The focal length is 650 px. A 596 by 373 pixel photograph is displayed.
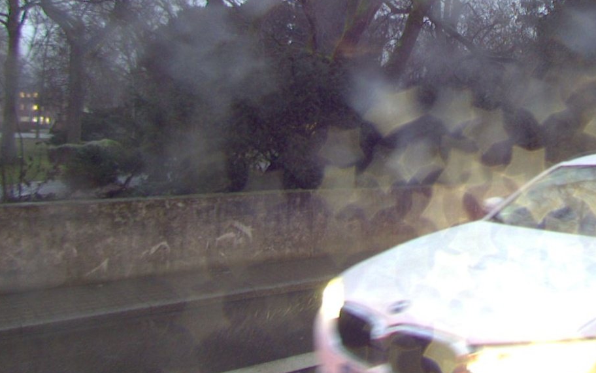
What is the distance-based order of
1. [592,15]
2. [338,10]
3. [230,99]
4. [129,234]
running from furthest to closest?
[592,15], [338,10], [230,99], [129,234]

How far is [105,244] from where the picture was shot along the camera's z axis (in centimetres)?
672

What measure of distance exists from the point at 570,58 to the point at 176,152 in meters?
9.37

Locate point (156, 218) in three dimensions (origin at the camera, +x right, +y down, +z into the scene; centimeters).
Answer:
(-140, 29, 693)

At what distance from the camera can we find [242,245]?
24.5 ft

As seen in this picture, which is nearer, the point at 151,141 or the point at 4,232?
the point at 4,232

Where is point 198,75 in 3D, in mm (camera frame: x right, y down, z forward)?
(-1392, -1550, 9613)

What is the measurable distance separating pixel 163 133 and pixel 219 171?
2.86 feet

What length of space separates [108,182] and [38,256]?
21.1 ft

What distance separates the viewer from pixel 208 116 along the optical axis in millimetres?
8892

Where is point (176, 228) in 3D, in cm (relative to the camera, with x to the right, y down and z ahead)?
(-123, 41, 709)

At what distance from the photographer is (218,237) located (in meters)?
7.33

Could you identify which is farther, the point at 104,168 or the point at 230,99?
the point at 104,168

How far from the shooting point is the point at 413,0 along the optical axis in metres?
11.8

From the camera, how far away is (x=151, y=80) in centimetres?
993

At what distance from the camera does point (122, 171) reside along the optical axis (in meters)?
12.8

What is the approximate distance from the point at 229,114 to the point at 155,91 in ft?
3.19

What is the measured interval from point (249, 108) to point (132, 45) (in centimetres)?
2310

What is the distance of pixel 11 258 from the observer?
6.31m

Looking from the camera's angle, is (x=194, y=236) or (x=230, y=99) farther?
(x=230, y=99)

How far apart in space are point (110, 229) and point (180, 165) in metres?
2.39

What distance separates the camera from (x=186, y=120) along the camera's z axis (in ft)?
29.1

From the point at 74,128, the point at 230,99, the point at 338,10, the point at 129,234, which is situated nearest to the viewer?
the point at 129,234
